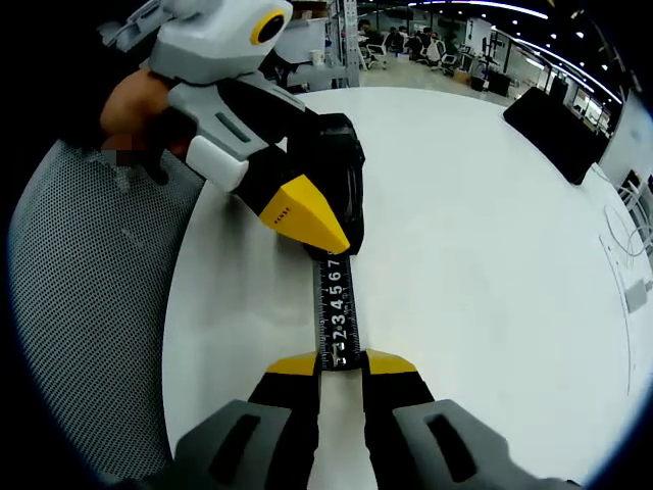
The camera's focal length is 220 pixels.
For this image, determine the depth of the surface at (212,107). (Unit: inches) 3.3in
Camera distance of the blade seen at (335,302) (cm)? 12.6cm
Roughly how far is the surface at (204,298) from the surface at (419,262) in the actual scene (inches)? 6.8in
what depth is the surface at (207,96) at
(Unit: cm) 8.3cm
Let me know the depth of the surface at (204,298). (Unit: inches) 5.9in
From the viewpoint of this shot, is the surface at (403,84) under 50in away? No
